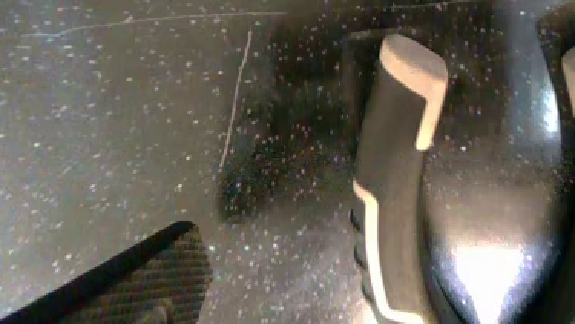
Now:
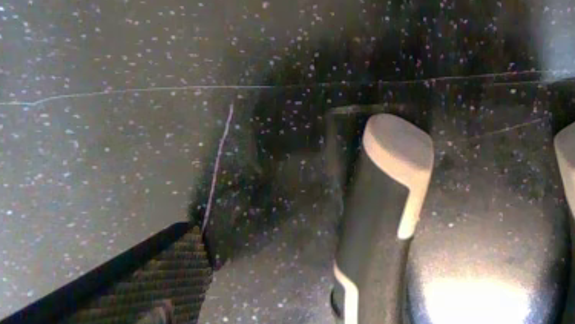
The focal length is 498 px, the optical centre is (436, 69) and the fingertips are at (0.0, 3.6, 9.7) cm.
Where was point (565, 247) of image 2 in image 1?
[573, 168]
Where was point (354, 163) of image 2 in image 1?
[370, 87]
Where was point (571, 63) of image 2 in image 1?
out of view
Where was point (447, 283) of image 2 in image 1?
[461, 207]
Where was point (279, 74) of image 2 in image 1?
[296, 0]
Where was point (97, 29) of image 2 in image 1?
out of view
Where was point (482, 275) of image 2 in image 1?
[493, 198]
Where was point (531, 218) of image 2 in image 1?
[540, 140]
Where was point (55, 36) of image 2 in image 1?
out of view
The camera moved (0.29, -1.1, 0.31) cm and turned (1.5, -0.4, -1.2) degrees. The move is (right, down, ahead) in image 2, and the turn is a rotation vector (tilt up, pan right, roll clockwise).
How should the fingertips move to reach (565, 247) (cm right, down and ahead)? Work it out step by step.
Match in image 1: (573, 168)
Lens distortion: small
Corrected for the turn = (573, 168) rotated by (-1.5, 0.4, 1.2) degrees = (575, 185)
Parallax in y = 185 - 247 = -62 px
Pixels from centre = 185 - 69 = 116 px
Depth = (focal length · move down - pixels from centre · move ahead) / parallax = (498 · (-1.1) - 116 · 0.31) / (-62) = (-547.8 - 35.96) / (-62) = -583.76 / (-62) = 9.4 cm
Right of the camera = (x - centre x) · depth / focal length = (565 - 436) · 9.4 / 498 = 2.4 cm
Down from the camera = (y - centre y) · depth / focal length = (247 - 69) · 9.4 / 498 = 3.4 cm
From the fingertips = (right, down, depth) - fingertips = (2.4, 3.4, 9.4) - (0.0, 3.6, 9.7) = (2.4, -0.2, -0.3) cm
If I closed now, would that point be between the fingertips? maybe
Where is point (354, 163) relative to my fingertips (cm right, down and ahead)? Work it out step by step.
Match in image 1: (370, 87)
Lens distortion: small
Corrected for the turn = (370, 87) rotated by (-1.5, 0.4, 1.2) degrees = (373, 99)
Parallax in y = 99 - 163 = -64 px
Pixels from centre = 99 - 69 = 30 px
Depth = (focal length · move down - pixels from centre · move ahead) / parallax = (498 · (-1.1) - 30 · 0.31) / (-64) = (-547.8 - 9.3) / (-64) = -557.1 / (-64) = 8.7 cm
Right of the camera = (x - centre x) · depth / focal length = (354 - 436) · 8.7 / 498 = -1.4 cm
Down from the camera = (y - centre y) · depth / focal length = (163 - 69) · 8.7 / 498 = 1.6 cm
From the fingertips = (right, down, depth) - fingertips = (-1.4, 1.6, 8.7) - (0.0, 3.6, 9.7) = (-1.4, -2.0, -1.0) cm
If I closed now, would that point be between the fingertips? no
